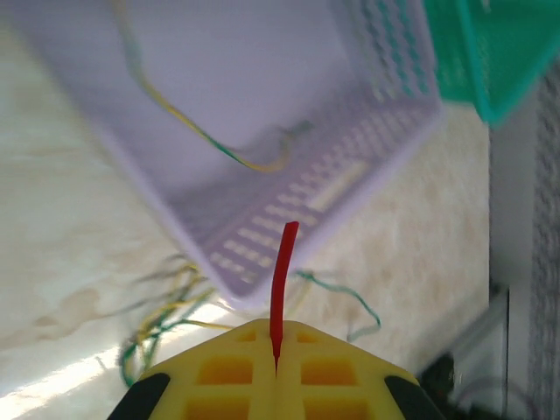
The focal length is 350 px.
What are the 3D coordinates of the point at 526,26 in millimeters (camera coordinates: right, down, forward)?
(296, -218, 400)

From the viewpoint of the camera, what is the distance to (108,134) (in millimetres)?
220

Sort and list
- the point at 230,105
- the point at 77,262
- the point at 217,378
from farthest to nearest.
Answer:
the point at 230,105, the point at 77,262, the point at 217,378

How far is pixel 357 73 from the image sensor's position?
1.097 ft

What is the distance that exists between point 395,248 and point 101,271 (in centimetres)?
32.8

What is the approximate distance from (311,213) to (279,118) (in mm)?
98

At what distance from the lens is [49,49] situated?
19.7cm

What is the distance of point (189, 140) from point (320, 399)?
8.79 inches

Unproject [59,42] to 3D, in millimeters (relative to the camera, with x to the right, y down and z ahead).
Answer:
(-126, -100, 200)

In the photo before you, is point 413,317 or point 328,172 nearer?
point 328,172

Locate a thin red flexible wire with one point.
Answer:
[282,271]

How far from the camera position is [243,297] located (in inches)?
7.94

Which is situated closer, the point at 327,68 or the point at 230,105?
the point at 230,105

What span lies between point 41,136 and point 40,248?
0.07m

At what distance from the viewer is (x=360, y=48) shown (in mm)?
317

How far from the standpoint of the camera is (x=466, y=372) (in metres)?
0.58

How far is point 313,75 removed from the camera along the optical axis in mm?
311

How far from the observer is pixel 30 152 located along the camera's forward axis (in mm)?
201
